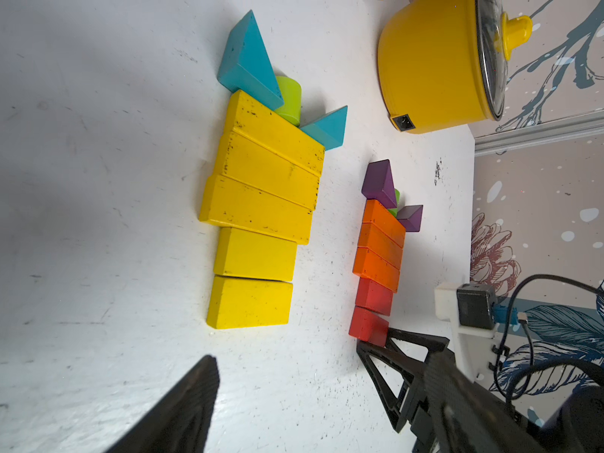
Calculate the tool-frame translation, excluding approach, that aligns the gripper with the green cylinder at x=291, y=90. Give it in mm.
left: 24 millimetres, then up: 84 millimetres

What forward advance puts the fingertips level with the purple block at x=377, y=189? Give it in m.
0.218 metres

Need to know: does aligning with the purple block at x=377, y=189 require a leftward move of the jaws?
no

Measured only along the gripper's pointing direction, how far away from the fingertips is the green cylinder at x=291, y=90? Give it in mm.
169 millimetres

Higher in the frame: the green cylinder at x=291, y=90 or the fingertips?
the green cylinder at x=291, y=90

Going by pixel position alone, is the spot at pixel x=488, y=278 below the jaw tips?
no

